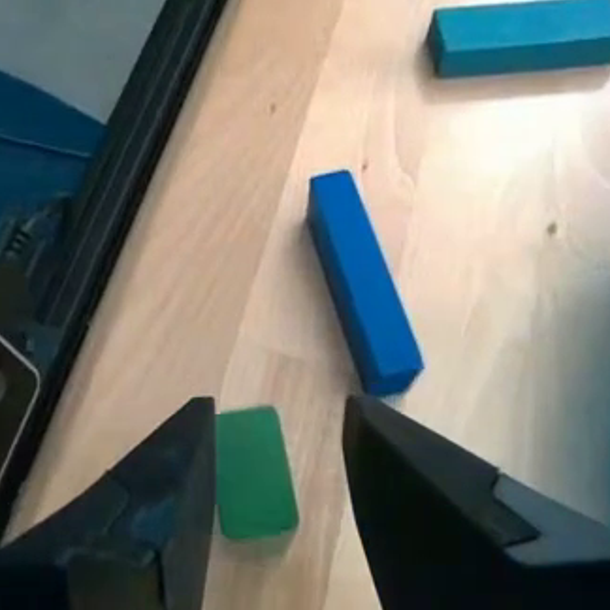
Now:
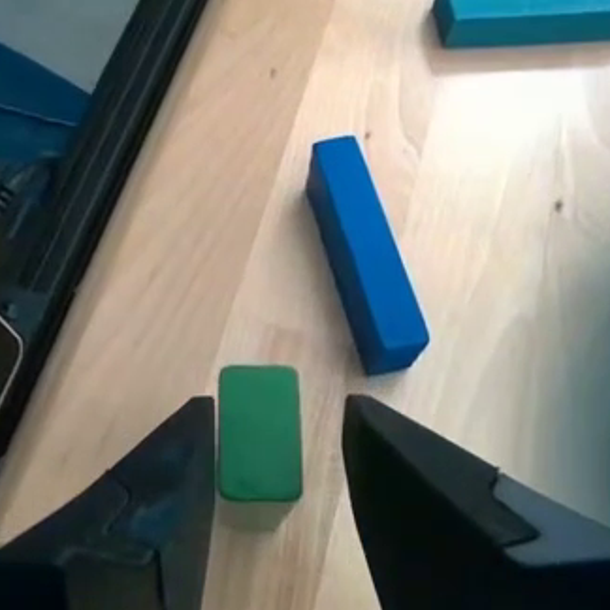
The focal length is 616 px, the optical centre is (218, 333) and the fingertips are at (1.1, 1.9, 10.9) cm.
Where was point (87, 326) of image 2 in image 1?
[101, 355]
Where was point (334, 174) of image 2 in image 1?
[329, 207]
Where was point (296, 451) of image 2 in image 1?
[290, 486]
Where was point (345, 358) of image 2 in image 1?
[346, 381]
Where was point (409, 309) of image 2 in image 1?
[404, 336]
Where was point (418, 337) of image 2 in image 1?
[413, 364]
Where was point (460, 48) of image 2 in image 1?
[453, 77]
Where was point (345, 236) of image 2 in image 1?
[341, 267]
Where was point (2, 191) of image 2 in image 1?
[18, 234]
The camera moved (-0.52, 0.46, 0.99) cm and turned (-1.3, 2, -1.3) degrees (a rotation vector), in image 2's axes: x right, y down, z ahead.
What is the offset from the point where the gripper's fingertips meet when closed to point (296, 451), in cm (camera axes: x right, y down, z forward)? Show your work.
Match in image 1: (290, 486)
Lens distortion: small
With the camera's turn undone = (290, 486) rotated by (1.3, -2, 1.3) degrees = (265, 472)
Disparity in x = 265 - 296 = -31 px
Pixels from centre = 265 - 218 = 47 px
Depth = (focal length * move right - pixels from centre * move ahead) / disparity = (616 * (-0.52) - 47 * 0.99) / (-31) = (-320.32 - 46.53) / (-31) = -366.85 / (-31) = 11.8 cm
Right of the camera = (x - centre x) * depth / focal length = (296 - 218) * 11.8 / 616 = 1.5 cm
Down from the camera = (y - centre y) * depth / focal length = (451 - 333) * 11.8 / 616 = 2.3 cm
From the fingertips = (right, down, depth) - fingertips = (1.5, 2.3, 11.8) - (1.1, 1.9, 10.9) = (0.4, 0.4, 0.9) cm
Would the fingertips close on that exact spot? maybe
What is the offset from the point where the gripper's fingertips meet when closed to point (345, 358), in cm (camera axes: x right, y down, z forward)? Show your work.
Match in image 1: (346, 381)
Lens distortion: small
With the camera's turn undone = (346, 381) rotated by (1.3, -2, 1.3) degrees = (323, 369)
Disparity in x = 323 - 345 = -22 px
Pixels from centre = 323 - 218 = 105 px
Depth = (focal length * move right - pixels from centre * move ahead) / disparity = (616 * (-0.52) - 105 * 0.99) / (-22) = (-320.32 - 103.95) / (-22) = -424.27 / (-22) = 19.3 cm
Right of the camera = (x - centre x) * depth / focal length = (345 - 218) * 19.3 / 616 = 4.0 cm
Down from the camera = (y - centre y) * depth / focal length = (358 - 333) * 19.3 / 616 = 0.8 cm
From the fingertips = (right, down, depth) - fingertips = (4.0, 0.8, 19.3) - (1.1, 1.9, 10.9) = (2.9, -1.1, 8.4) cm
Would the fingertips close on that exact spot? no
